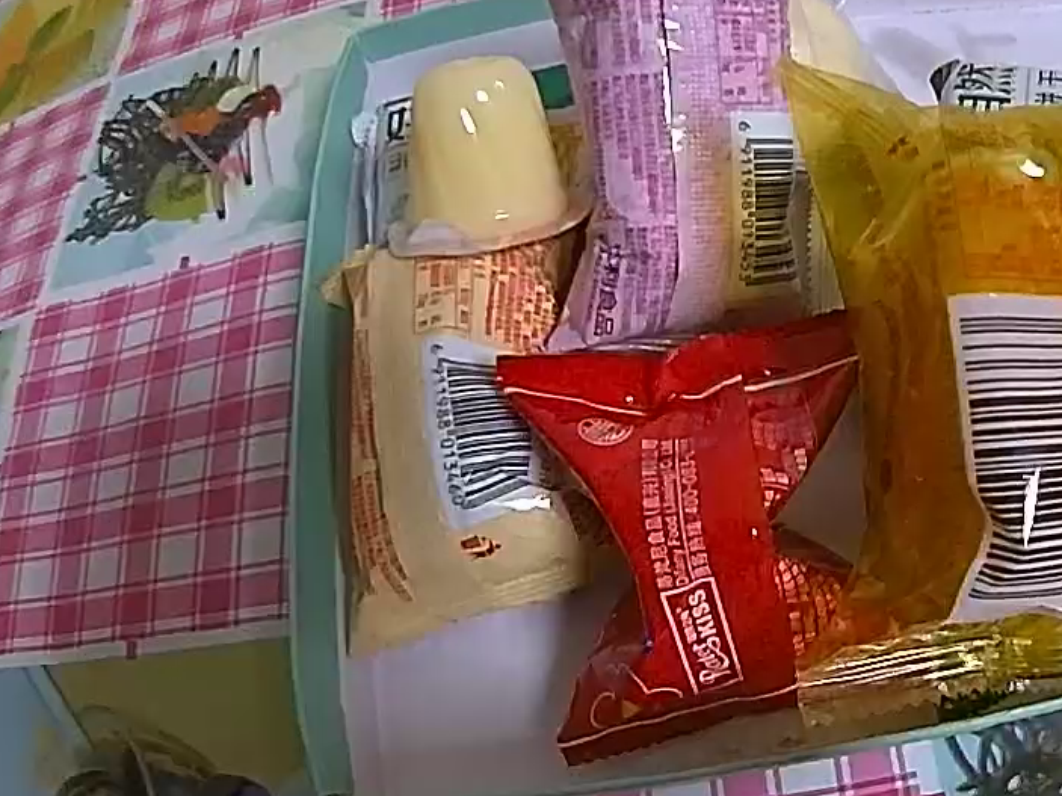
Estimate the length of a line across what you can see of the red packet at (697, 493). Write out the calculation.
Real size ≈ 7.1 cm
Opposite edges: (671, 340), (735, 714)
Size in pixels = √((735 - 671)² + (714 - 340)²) = 379 px
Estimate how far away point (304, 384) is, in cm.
19.6
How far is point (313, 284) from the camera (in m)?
0.208
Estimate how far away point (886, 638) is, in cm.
13.4
